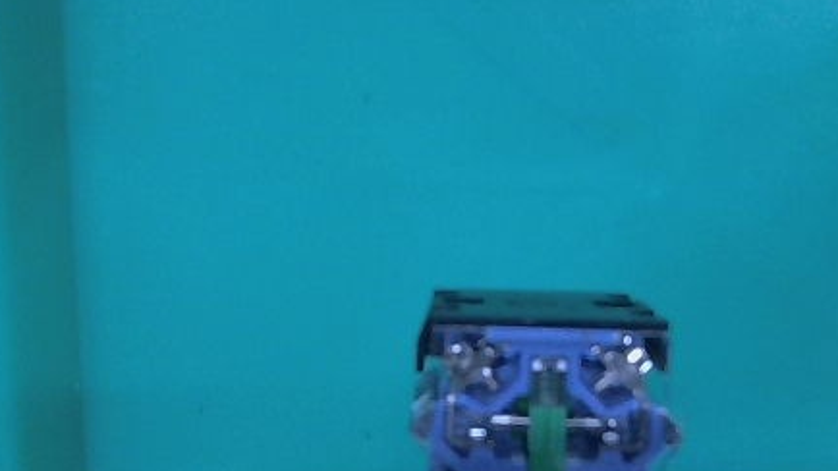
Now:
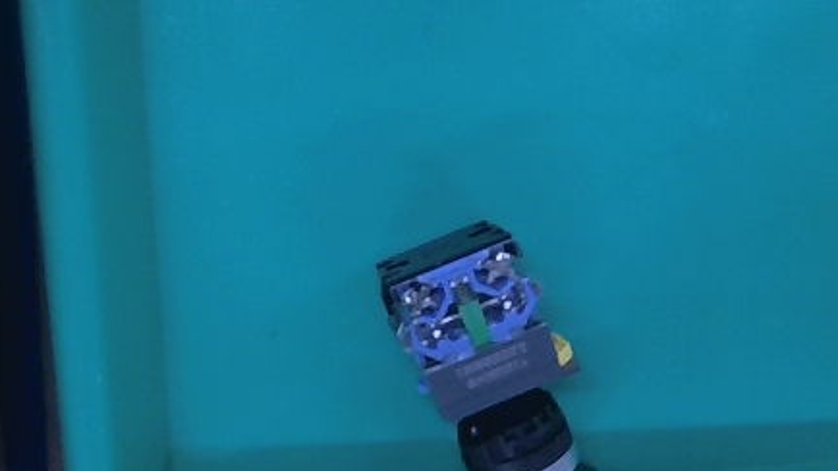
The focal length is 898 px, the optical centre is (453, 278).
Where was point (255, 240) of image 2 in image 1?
[182, 314]
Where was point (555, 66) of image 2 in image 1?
[496, 138]
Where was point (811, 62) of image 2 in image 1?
[755, 136]
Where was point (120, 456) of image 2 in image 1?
out of view
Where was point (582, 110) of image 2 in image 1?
[523, 183]
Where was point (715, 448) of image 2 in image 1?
out of view
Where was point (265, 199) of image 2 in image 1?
[192, 272]
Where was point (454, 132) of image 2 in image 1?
[392, 203]
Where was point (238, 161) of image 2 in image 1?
[164, 232]
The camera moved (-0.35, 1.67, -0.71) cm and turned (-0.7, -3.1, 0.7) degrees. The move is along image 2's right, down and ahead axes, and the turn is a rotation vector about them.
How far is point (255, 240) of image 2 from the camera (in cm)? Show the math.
Match in image 1: (182, 314)
Lens distortion: small
With the camera's turn undone = (182, 314) rotated by (0.7, 3.1, -0.7) degrees = (235, 306)
Shift in y = 306 - 240 = 66 px
Pixels from centre = 306 - 278 = 28 px
Depth = (focal length × move down - pixels from centre × move ahead) / shift = (898 × 1.67 - 28 × (-0.71)) / 66 = (1499.66 - (-19.88)) / 66 = 1519.54 / 66 = 23.0 cm
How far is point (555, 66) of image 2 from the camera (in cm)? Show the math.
Match in image 1: (496, 138)
Lens distortion: small
With the camera's turn undone = (496, 138) rotated by (0.7, 3.1, -0.7) degrees = (543, 125)
Shift in y = 125 - 66 = 59 px
Pixels from centre = 125 - 278 = -153 px
Depth = (focal length × move down - pixels from centre × move ahead) / shift = (898 × 1.67 - (-153) × (-0.71)) / 59 = (1499.66 - 108.63) / 59 = 1391.03 / 59 = 23.6 cm
